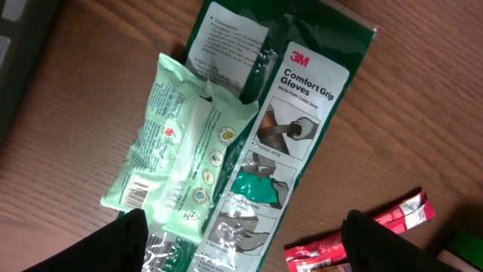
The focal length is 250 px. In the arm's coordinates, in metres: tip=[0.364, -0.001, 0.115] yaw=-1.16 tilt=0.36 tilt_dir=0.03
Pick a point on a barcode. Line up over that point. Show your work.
Barcode: pixel (134, 197)
Going straight down, the gripper lands at: (224, 161)
Offset right in the image ≈ -0.068 m
Offset up in the image ≈ -0.024 m
Image right, in the arm's axes = (cos(yaw), sin(yaw)) = (cos(-1.16), sin(-1.16)) = (0.399, -0.917)
Image up, in the arm's axes = (-sin(yaw), cos(yaw)) = (0.917, 0.399)
Move = offset right · image right + offset up · image up = -0.068 · (0.399, -0.917) + (-0.024) · (0.917, 0.399) = (-0.049, 0.053) m
Target = tip + move = (0.364, -0.001) + (-0.049, 0.053) = (0.315, 0.052) m
Distance to move = √((-0.049)² + 0.053²) = 0.072 m
Lined up to begin with (within 0.02 m)? 0.072 ≥ 0.02, so no
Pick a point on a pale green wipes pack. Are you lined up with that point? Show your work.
Pale green wipes pack: pixel (197, 119)
Going straight down, the gripper lands at: (224, 161)
Offset right in the image ≈ -0.021 m
Offset up in the image ≈ 0.035 m
Image right, in the arm's axes = (cos(yaw), sin(yaw)) = (cos(-1.16), sin(-1.16)) = (0.399, -0.917)
Image up, in the arm's axes = (-sin(yaw), cos(yaw)) = (0.917, 0.399)
Move = offset right · image right + offset up · image up = -0.021 · (0.399, -0.917) + 0.035 · (0.917, 0.399) = (0.024, 0.033) m
Target = tip + move = (0.364, -0.001) + (0.024, 0.033) = (0.388, 0.032) m
Distance to move = √(0.024² + 0.033²) = 0.041 m
Lined up (within 0.02 m)? 0.041 ≥ 0.02, so no
